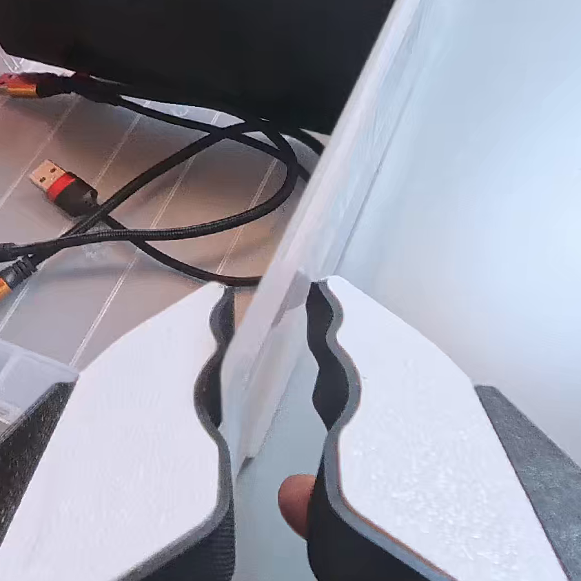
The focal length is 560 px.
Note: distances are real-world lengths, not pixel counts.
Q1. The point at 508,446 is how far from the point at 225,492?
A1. about 42 mm

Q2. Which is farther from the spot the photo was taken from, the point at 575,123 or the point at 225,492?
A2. the point at 575,123

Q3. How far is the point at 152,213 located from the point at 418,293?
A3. about 112 mm

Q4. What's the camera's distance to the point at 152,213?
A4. about 231 mm

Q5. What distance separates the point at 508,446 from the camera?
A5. about 82 mm

